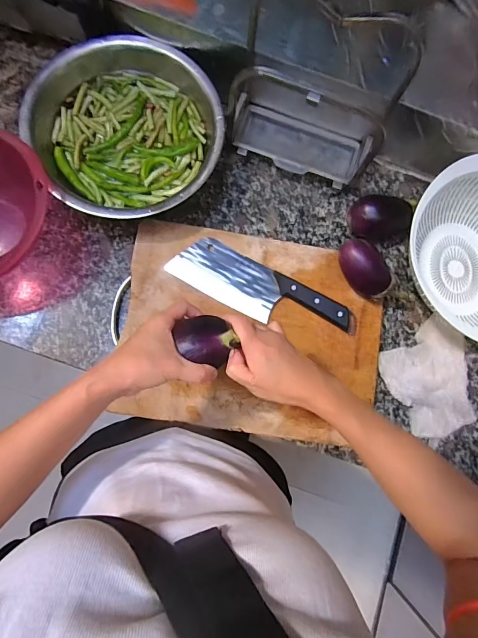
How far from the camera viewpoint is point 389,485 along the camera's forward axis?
1.093ft

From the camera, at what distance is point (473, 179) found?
0.540 meters

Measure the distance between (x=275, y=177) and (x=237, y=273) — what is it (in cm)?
18.4

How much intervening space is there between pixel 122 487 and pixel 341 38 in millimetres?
630

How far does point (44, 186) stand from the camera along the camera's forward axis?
47.8 centimetres

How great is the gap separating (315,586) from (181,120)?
596mm

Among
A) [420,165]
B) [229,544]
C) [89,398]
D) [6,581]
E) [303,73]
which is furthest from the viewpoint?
[420,165]

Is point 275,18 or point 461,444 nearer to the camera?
point 275,18

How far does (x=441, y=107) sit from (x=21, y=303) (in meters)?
0.678

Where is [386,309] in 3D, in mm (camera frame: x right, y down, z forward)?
(239, -15, 591)

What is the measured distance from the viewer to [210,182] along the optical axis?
598 millimetres

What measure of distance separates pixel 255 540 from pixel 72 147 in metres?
0.564

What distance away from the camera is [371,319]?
562 millimetres

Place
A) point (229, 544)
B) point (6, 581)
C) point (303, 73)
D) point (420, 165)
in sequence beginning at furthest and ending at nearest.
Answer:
point (420, 165) → point (303, 73) → point (229, 544) → point (6, 581)

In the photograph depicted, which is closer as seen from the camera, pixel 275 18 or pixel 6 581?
pixel 6 581

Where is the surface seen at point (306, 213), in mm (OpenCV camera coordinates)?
(112, -176, 604)

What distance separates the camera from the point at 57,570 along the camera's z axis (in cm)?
20.0

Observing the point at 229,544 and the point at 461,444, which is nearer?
the point at 229,544

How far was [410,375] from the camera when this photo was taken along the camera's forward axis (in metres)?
0.563

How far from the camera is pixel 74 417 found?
1.043ft

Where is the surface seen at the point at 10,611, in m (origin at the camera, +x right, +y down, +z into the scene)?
(-0.113, 0.145, 0.180)

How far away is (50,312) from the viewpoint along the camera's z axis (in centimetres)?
55.4

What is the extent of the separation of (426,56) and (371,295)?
35.5 centimetres
